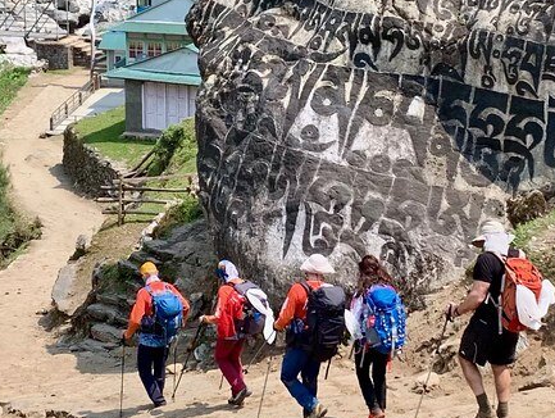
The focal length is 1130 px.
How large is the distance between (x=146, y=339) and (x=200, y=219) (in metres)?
6.18

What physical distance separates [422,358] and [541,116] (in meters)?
3.68

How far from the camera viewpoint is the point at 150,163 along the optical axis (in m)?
29.4

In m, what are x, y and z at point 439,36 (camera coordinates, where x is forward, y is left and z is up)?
(14.88, -2.15, 2.30)

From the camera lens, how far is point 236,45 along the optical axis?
629 inches

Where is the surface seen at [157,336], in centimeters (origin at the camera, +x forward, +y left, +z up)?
(1275, 134, -142)

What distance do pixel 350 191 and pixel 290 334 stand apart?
401 centimetres

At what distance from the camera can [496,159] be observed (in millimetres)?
14633

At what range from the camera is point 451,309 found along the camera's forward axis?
9669 millimetres

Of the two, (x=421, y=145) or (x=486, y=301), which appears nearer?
(x=486, y=301)

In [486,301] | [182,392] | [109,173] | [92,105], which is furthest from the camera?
[92,105]

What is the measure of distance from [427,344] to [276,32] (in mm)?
5172

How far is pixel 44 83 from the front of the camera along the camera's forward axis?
48.2m

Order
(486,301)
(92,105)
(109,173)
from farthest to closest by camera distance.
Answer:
(92,105), (109,173), (486,301)

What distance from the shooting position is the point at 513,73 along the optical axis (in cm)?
1444

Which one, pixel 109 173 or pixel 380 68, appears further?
pixel 109 173

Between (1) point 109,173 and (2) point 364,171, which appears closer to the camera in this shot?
(2) point 364,171

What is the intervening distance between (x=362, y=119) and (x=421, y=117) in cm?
79

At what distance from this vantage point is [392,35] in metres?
15.0

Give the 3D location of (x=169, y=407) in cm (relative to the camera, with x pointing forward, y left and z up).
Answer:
(1322, 124, -228)

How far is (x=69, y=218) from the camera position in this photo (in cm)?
2917

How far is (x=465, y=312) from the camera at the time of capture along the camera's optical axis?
9.34m

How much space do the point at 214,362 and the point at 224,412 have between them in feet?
8.43
